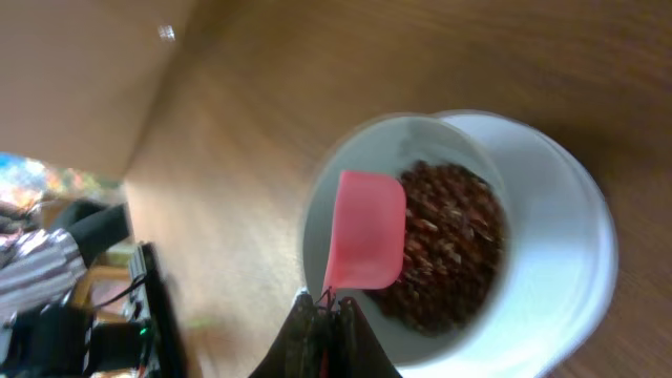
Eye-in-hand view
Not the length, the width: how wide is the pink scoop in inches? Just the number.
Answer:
0.9
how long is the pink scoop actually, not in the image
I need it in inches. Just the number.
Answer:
1.4
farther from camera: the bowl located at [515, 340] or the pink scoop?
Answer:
bowl
